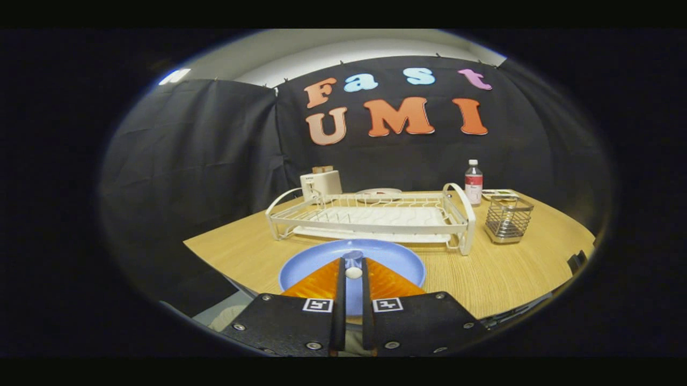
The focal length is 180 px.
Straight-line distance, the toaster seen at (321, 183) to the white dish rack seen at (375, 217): 31.6 cm.
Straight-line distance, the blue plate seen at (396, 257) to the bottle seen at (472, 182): 39.7 cm.
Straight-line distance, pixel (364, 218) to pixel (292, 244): 21.2 cm.
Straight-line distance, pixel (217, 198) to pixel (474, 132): 139.9 cm.
